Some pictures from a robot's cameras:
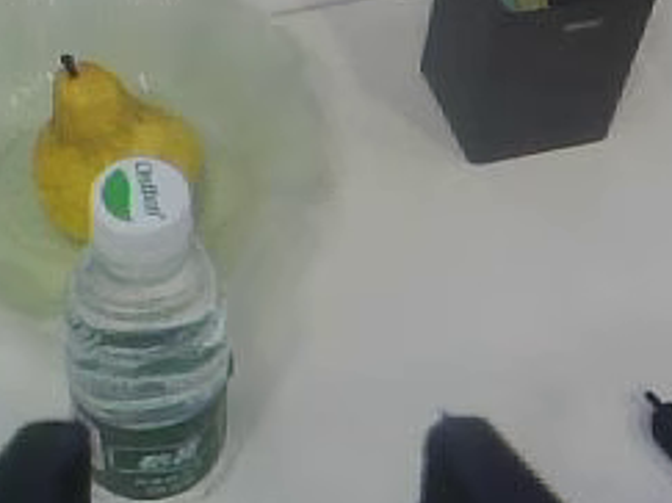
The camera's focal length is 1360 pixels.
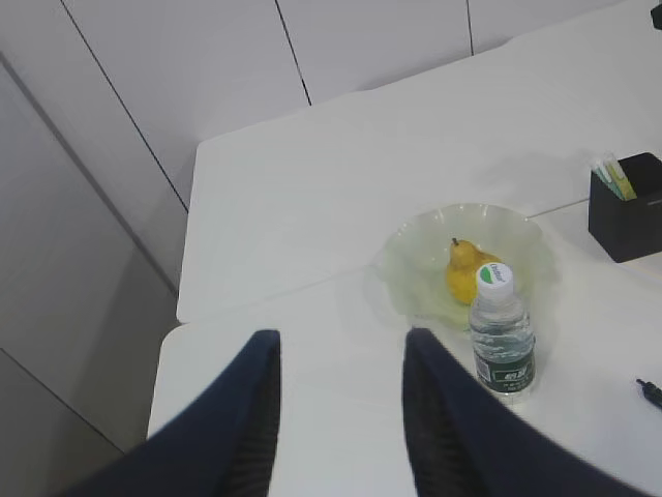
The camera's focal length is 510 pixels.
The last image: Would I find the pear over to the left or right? right
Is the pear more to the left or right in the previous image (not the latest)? left
